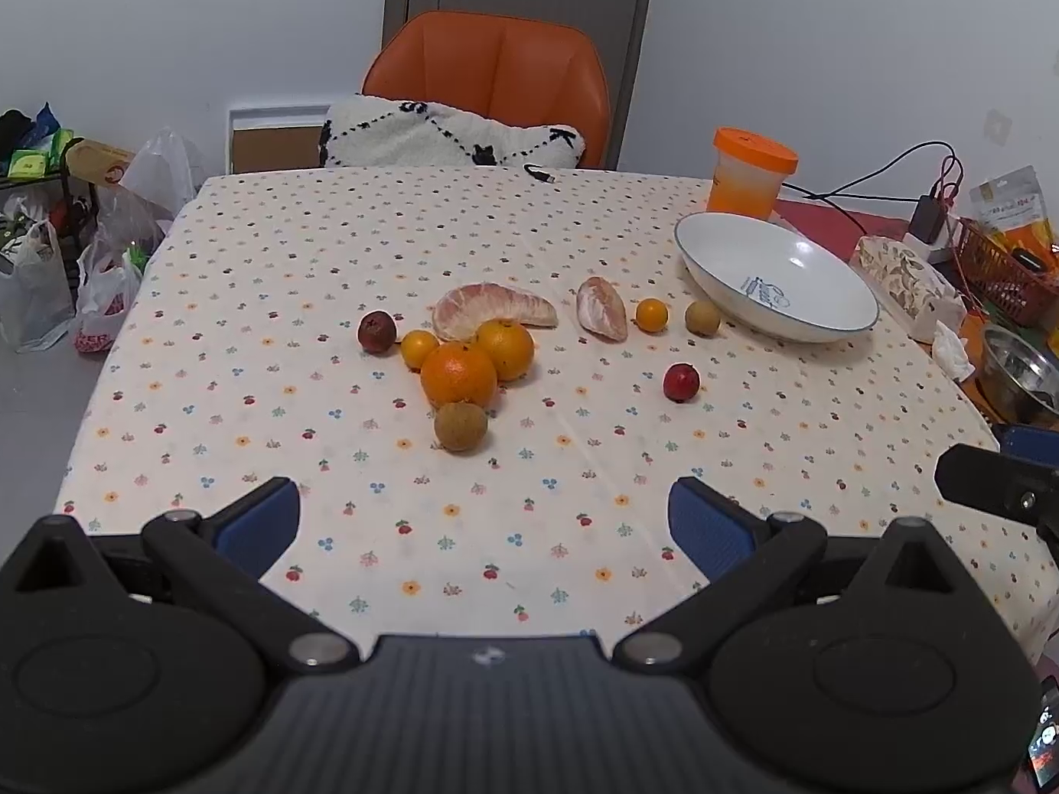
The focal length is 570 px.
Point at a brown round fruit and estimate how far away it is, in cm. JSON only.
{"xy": [462, 427], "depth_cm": 28.7}
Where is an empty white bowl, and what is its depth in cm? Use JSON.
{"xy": [829, 287], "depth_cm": 47.6}
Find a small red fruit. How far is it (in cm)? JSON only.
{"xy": [682, 382], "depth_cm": 34.2}
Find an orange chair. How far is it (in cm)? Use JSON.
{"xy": [494, 79], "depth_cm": 102.1}
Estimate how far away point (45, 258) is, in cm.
122.9
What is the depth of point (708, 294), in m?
0.438
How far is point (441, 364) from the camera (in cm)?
30.5
